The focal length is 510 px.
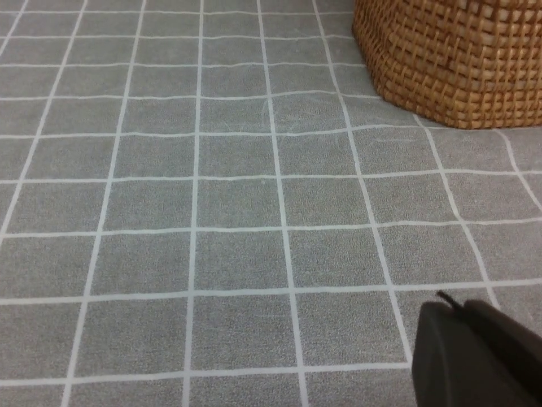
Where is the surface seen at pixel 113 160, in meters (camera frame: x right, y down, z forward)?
(-0.092, -0.025, 0.295)

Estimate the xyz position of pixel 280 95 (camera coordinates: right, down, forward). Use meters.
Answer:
(0.006, -0.073, 0.345)

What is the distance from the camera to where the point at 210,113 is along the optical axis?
0.33 metres

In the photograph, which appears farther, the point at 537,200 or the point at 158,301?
the point at 537,200

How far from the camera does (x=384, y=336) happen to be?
22.8 centimetres

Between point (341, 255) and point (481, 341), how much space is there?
161 mm

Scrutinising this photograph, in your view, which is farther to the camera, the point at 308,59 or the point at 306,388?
the point at 308,59

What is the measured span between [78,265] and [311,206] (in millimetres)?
123

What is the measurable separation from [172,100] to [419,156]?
6.34 inches

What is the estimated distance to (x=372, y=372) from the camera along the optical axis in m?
0.22

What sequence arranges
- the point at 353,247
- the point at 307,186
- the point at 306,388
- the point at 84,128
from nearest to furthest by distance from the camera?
the point at 306,388 → the point at 353,247 → the point at 307,186 → the point at 84,128

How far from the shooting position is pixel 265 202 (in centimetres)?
27.8

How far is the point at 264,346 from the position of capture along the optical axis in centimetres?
22.1

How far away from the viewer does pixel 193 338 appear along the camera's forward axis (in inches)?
8.71

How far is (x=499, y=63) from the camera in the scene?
0.30 metres

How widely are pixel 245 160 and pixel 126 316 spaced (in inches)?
4.58

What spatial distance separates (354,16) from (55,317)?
0.992ft

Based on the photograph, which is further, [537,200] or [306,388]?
[537,200]

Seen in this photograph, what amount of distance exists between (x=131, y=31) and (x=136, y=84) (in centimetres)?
7.0

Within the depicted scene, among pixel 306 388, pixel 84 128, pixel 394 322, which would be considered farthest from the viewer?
pixel 84 128

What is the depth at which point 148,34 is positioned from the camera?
0.39 m

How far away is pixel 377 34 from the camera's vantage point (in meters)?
0.35

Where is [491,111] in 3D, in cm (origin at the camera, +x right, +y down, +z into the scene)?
(13.6, -5.7, 32.1)
